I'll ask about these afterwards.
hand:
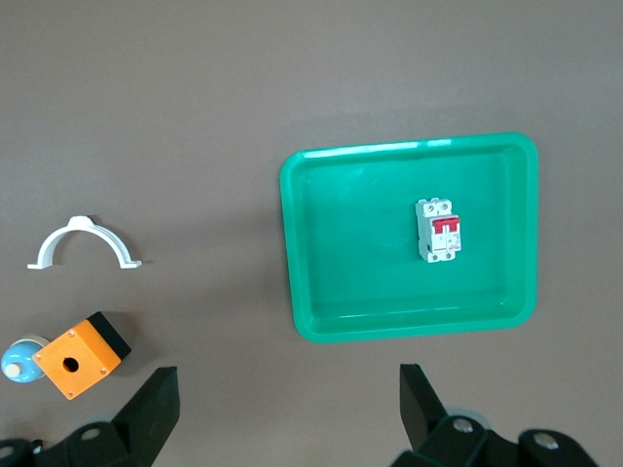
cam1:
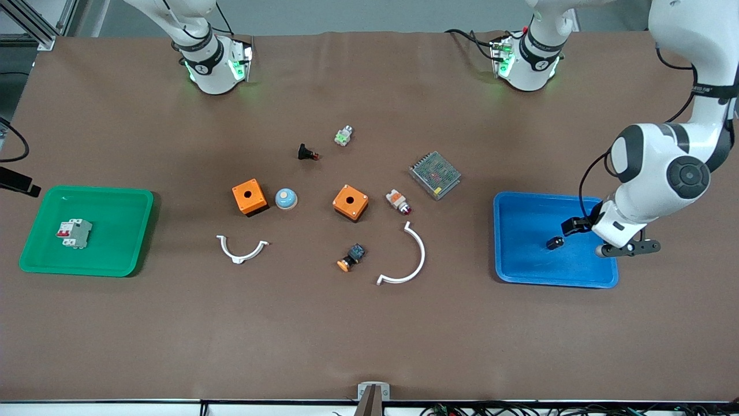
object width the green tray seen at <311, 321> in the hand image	0.330 metres.
